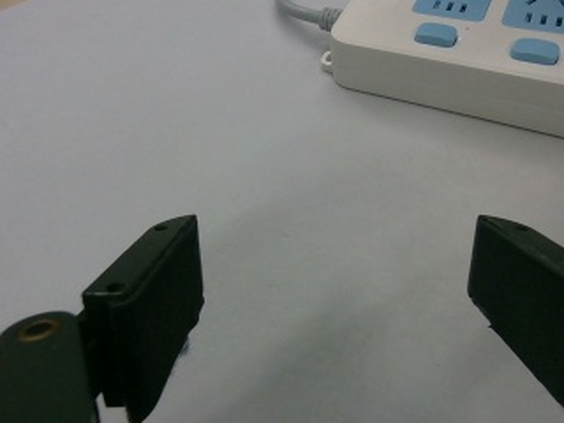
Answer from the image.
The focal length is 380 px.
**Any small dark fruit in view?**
No

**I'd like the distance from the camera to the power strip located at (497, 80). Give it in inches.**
The camera is 6.1 inches from the power strip located at (497, 80).

